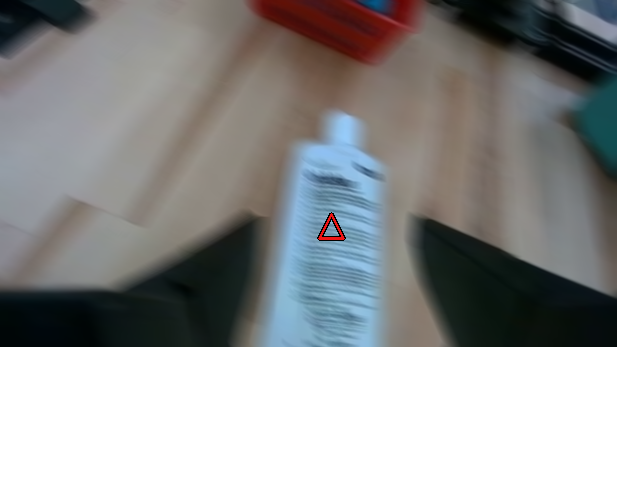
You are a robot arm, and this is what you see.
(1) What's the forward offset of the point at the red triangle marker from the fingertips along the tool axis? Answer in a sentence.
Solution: The along-axis distance from the fingertips to the point at the red triangle marker works out to 69 mm.
